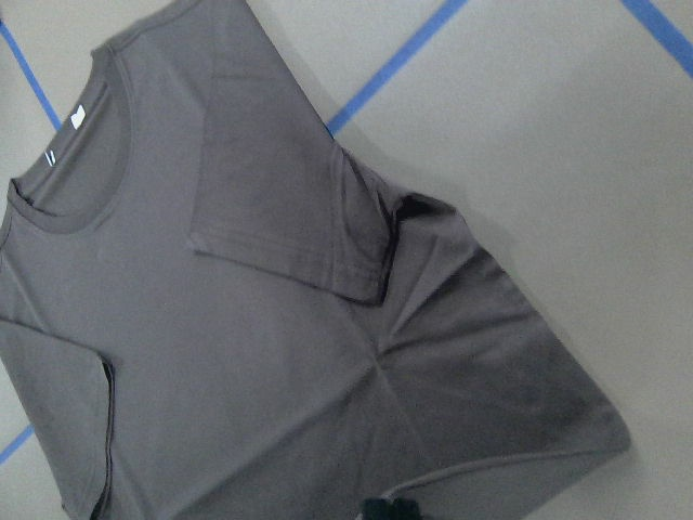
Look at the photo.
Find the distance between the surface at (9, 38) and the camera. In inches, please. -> It's roughly 19.0 inches from the lens.
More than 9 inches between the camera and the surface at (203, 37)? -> Yes
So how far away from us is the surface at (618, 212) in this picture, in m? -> Estimated at 0.267 meters.
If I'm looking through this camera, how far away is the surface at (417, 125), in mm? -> It's about 312 millimeters away.
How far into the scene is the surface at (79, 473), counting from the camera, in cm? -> The depth is 42.7 centimeters.
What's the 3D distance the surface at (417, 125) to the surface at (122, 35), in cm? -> 27.5 centimeters
